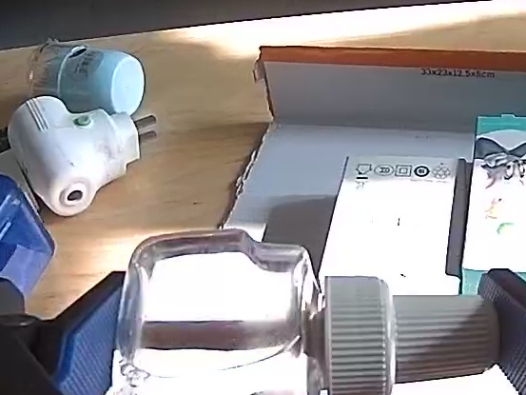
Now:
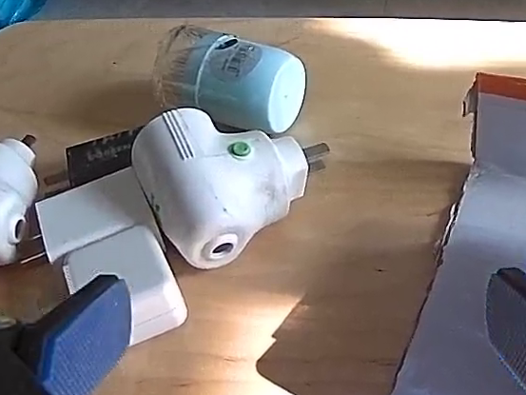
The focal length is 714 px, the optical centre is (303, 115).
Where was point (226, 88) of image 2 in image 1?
[79, 86]
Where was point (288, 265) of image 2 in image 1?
[129, 208]
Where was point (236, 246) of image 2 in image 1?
[85, 195]
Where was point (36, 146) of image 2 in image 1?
out of view
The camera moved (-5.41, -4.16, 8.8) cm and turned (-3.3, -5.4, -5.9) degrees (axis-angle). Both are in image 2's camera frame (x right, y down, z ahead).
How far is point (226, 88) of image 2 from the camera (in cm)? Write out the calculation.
Same point in image 1: (79, 86)
Lens distortion: too large to triangulate
Estimated depth ~ 33.1 cm
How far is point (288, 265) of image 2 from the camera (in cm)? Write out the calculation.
Same point in image 1: (129, 208)
Lens distortion: too large to triangulate
Estimated depth ~ 28.6 cm
